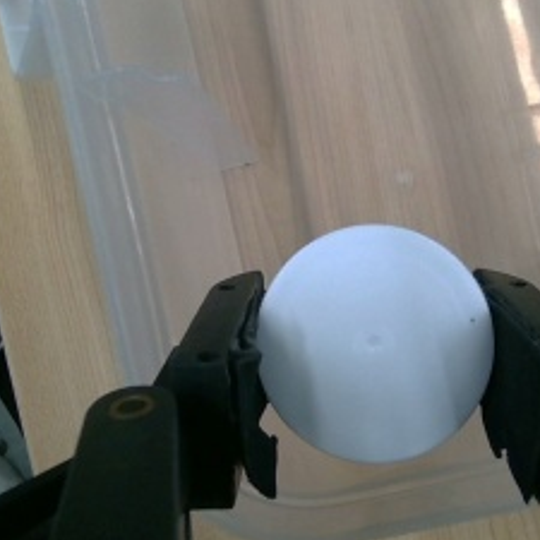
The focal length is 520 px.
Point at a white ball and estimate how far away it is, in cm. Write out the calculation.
Position in the image: (373, 315)
Opposite edges: (376, 226), (376, 462)
Span in pixels = 462 - 226 = 236 px
Actual span ~ 3.9 cm
Depth = focal length * actual span / span in pixels = 520 * 3.9 / 236 = 8.6 cm
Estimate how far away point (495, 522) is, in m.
0.204
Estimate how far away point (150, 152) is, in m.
0.204
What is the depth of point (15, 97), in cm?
20.5
